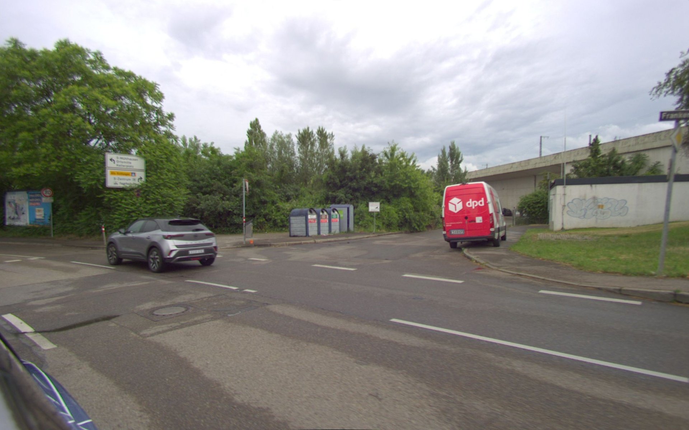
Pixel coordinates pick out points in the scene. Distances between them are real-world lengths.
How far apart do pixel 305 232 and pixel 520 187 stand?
6783 cm

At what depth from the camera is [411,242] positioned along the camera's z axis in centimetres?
1957

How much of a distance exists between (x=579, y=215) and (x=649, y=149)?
27844mm

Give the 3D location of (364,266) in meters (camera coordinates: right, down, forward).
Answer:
(0.73, 1.49, 10.41)

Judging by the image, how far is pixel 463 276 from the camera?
28.7ft

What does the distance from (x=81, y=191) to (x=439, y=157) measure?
3828 centimetres

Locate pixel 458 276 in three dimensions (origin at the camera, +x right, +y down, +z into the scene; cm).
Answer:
(291, 148, 877)

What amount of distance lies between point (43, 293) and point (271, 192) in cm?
2218

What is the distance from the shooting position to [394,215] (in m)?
27.2

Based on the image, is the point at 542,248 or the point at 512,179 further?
the point at 512,179

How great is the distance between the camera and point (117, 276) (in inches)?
363

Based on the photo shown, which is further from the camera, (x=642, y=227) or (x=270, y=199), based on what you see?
(x=270, y=199)

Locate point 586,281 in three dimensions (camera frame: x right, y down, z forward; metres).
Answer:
(5.13, 1.36, 7.43)

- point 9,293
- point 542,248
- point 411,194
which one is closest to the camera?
point 9,293

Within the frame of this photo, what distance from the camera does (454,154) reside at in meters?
46.2

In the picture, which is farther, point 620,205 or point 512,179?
point 512,179

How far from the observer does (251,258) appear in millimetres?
12927

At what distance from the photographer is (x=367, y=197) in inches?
1212

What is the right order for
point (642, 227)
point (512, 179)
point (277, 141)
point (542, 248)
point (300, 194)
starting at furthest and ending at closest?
point (512, 179) > point (277, 141) > point (300, 194) > point (642, 227) > point (542, 248)

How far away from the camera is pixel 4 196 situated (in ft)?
91.9

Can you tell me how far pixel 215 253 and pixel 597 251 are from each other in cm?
1114

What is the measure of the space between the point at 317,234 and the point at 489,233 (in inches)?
420

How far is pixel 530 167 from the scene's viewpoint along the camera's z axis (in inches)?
2561
